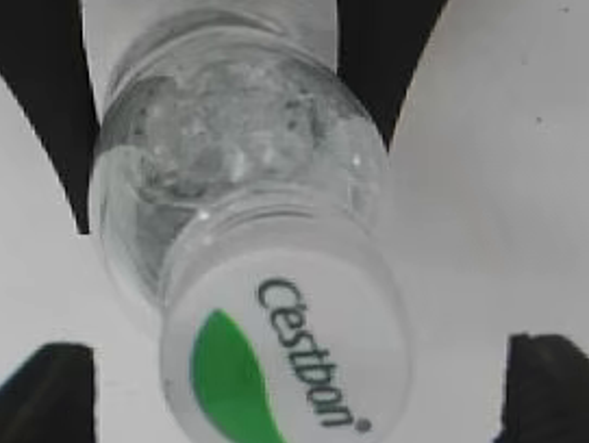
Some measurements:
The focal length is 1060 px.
Which is closer to the camera if you compare the white cap near (x=281, y=357) and the spot at (x=81, y=98)?
Answer: The white cap near (x=281, y=357).
What depth does the camera see the spot at (x=522, y=239) at? Roughly is fine. Write numbers in words.
Answer: Thirty-two centimetres.
How much further from the camera does the spot at (x=22, y=170) appear to be than the spot at (x=98, y=168)? Roughly is fine. Write numbers in words.
Answer: Ten centimetres.
Is the spot at (x=181, y=168) nearer the camera than the spot at (x=196, y=257), or is it the reverse?
Answer: The spot at (x=196, y=257).
From where this photo was taken, how far away is the spot at (x=194, y=296)? Roughly is fine. Write numbers in words.
Answer: Thirteen centimetres.
How far is it from the spot at (x=522, y=239) over to the spot at (x=181, y=168)? Roughly is fine. Write numbers in words.
Answer: Seventeen centimetres.
Estimate how far the spot at (x=98, y=168) lies from the white cap near (x=281, y=357) in the physical scene. Roughly is fine. Write numbers in words.
Answer: Seven centimetres.
